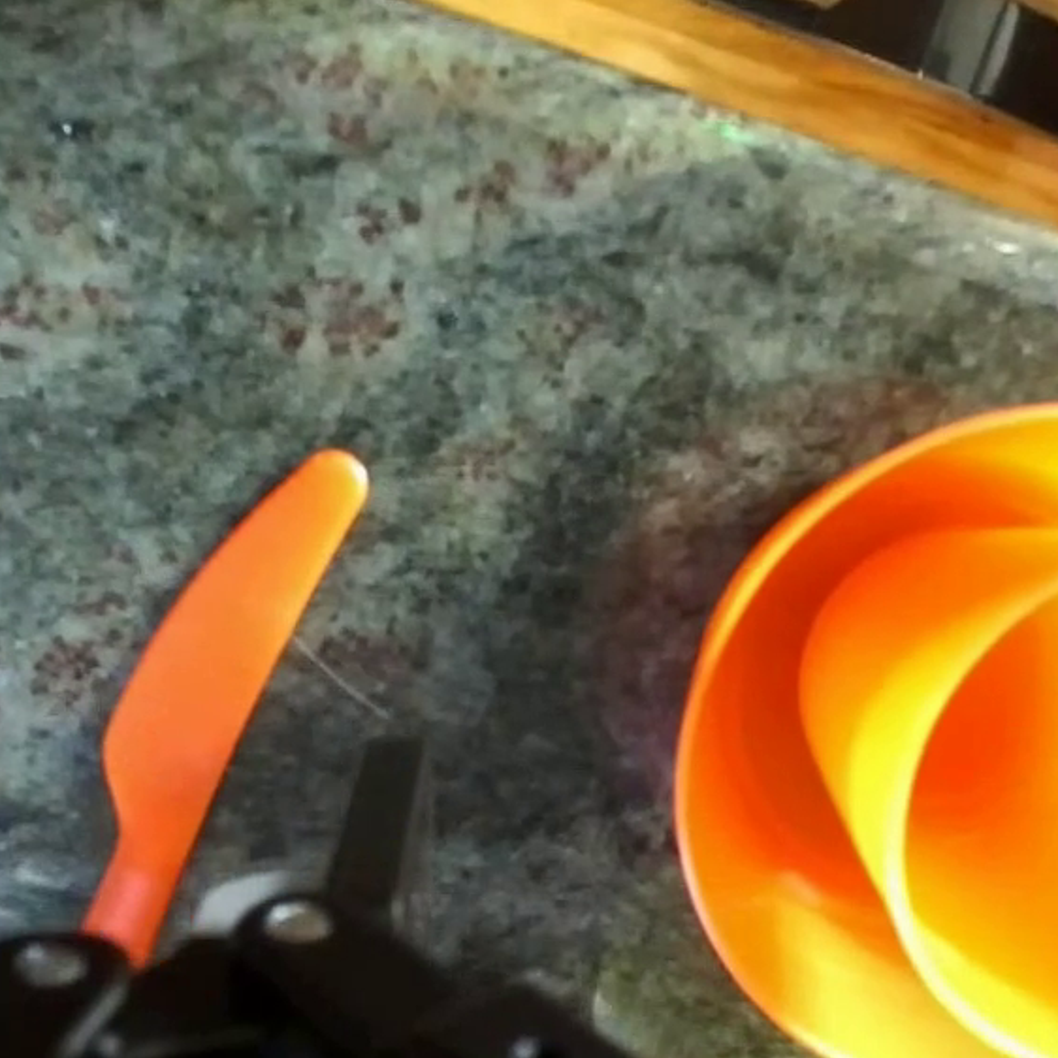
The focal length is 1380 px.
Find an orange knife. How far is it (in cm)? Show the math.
Position in the image: (200, 689)
Edge pixels: (140, 659), (251, 711)
Size in the image = √((251 − 140)² + (711 − 659)²) = 123 px
Physical size ≈ 2.2 cm
Distance = focal length × physical size / size in the image = 1380 × 2.2 / 123 = 24.7 cm
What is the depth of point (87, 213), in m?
0.235
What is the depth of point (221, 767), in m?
0.258
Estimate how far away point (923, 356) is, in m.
0.254
